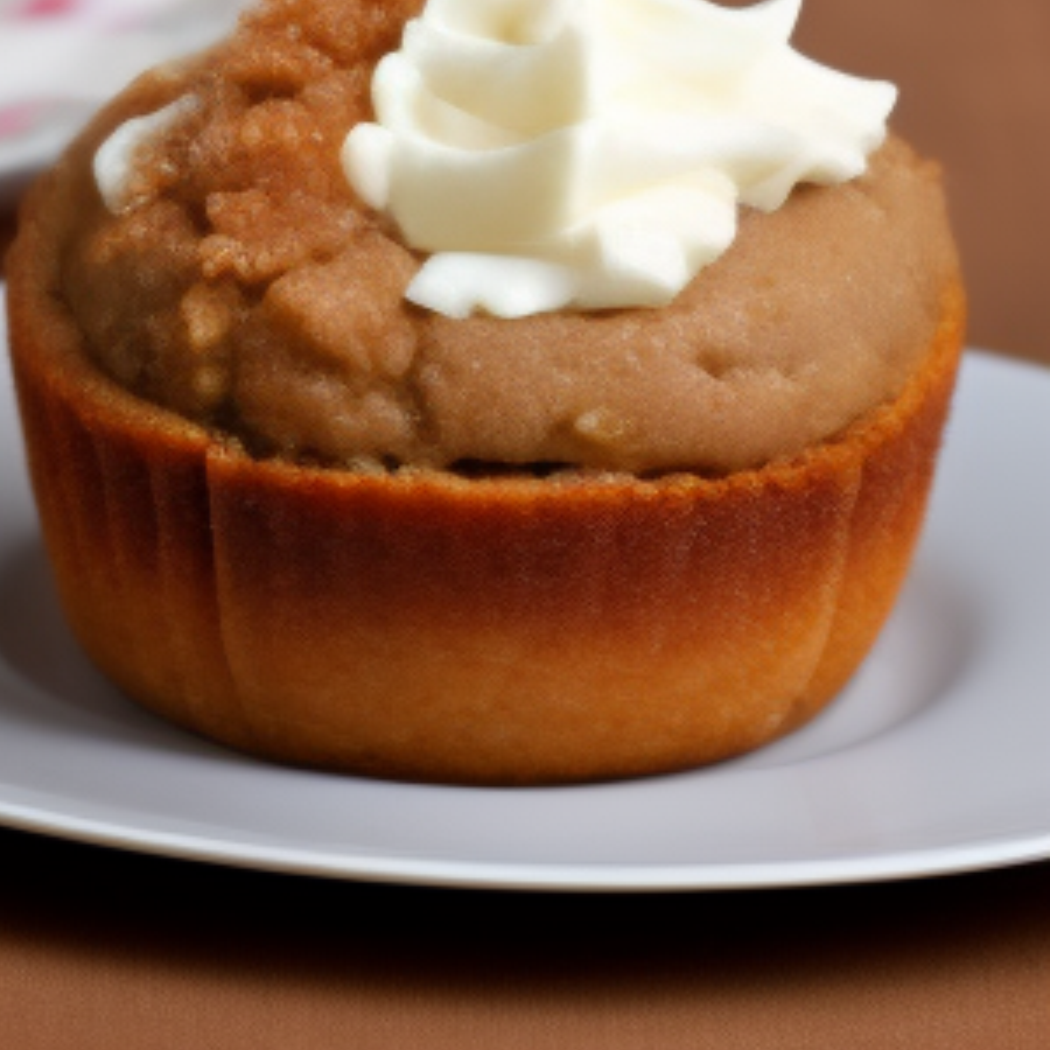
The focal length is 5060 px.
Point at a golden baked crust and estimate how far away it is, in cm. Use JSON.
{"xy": [463, 579], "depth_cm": 39.2}
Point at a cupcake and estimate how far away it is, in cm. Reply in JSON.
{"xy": [484, 365], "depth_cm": 39.0}
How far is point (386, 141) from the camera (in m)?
0.40
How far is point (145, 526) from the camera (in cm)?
40.4
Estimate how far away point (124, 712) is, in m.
0.41
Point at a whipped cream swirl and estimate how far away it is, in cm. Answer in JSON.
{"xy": [589, 124], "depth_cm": 39.5}
